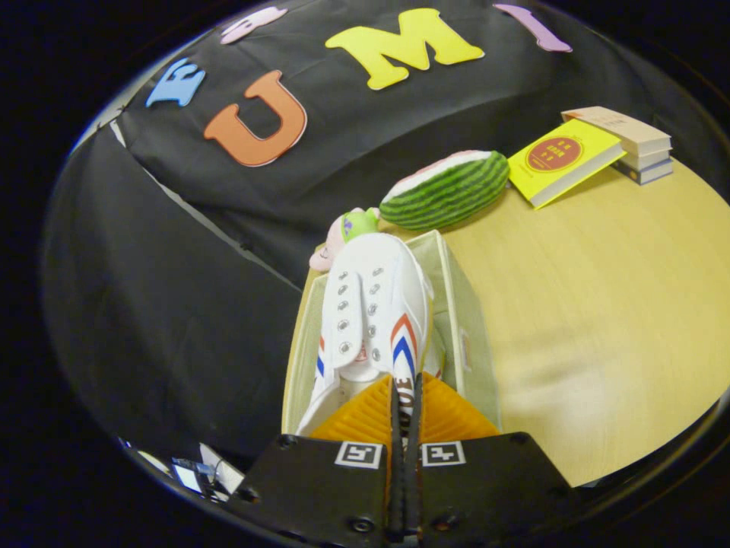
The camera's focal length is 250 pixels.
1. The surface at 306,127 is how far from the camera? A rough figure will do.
roughly 56 cm
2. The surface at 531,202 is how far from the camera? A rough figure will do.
roughly 37 cm
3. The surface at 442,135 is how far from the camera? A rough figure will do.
roughly 55 cm
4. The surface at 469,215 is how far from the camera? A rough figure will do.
roughly 46 cm
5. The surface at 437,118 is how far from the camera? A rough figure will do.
roughly 51 cm
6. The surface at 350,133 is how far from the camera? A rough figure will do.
roughly 58 cm
